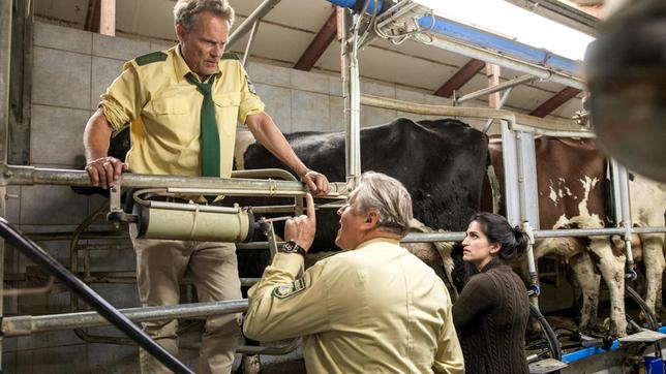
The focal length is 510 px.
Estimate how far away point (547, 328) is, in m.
3.107
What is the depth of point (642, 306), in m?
4.082
